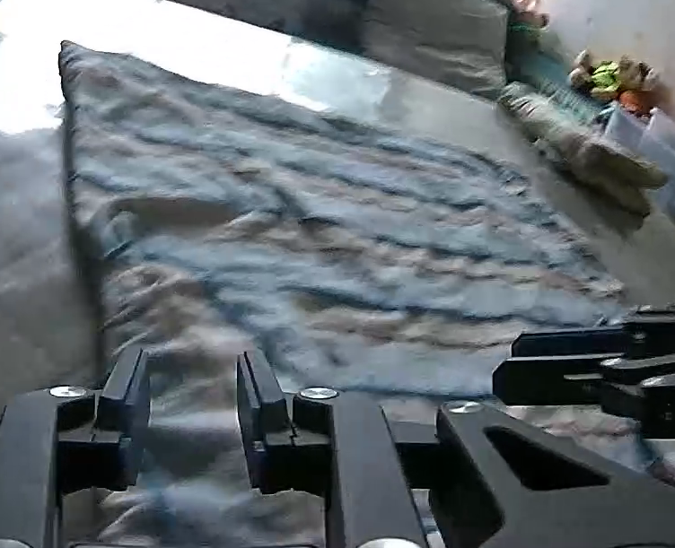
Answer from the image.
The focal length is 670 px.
(1) Could you tell me how far apart the spot at column 30, row 53 and the spot at column 44, row 252 really are in inches?
Solution: 8 inches
(2) Give me the depth of the spot at column 44, row 252. Give it in inches.
Solution: 10 inches
(3) How far away does the spot at column 526, row 139 sit from the point where this was shot in inches?
Solution: 31 inches
(4) Compared with the spot at column 30, row 53, is the spot at column 266, row 84 closer to the camera? (Y/N)
Solution: N
